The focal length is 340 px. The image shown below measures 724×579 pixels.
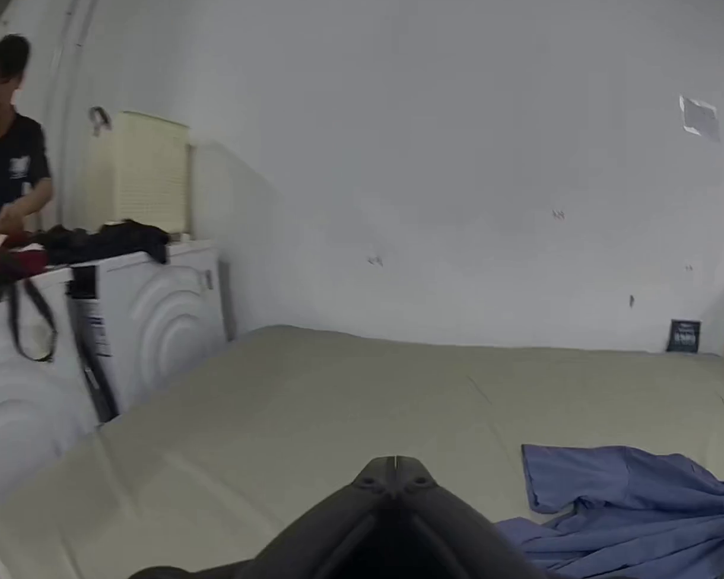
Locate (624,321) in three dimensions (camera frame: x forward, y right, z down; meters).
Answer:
(0.999, 0.977, 0.099)

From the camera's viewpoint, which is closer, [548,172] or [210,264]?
[548,172]

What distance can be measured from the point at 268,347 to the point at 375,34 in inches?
46.71

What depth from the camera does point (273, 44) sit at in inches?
44.71

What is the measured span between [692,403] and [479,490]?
2.260 ft

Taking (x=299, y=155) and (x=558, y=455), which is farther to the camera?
(x=299, y=155)

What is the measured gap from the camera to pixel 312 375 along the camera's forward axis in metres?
0.850

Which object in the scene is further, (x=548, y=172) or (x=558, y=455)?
(x=548, y=172)

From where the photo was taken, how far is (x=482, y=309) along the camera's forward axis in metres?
1.130

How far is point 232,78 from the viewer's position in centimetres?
120.6

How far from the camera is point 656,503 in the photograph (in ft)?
0.984

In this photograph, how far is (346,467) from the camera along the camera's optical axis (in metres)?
0.503

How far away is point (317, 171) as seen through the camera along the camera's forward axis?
1195 millimetres

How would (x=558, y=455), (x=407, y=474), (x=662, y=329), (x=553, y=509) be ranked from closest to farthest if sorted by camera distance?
(x=407, y=474) → (x=553, y=509) → (x=558, y=455) → (x=662, y=329)

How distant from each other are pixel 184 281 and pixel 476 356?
971mm

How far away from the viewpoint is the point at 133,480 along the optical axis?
16.89 inches

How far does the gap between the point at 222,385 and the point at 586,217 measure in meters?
1.247

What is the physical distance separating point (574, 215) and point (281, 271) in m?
1.101

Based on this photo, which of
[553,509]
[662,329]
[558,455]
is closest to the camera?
[553,509]

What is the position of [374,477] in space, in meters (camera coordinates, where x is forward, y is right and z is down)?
(0.093, 0.003, 0.058)

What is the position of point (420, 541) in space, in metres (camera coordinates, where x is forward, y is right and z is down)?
(0.071, 0.014, 0.066)

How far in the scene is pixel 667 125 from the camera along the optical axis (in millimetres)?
820

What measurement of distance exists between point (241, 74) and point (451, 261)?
1.159 meters
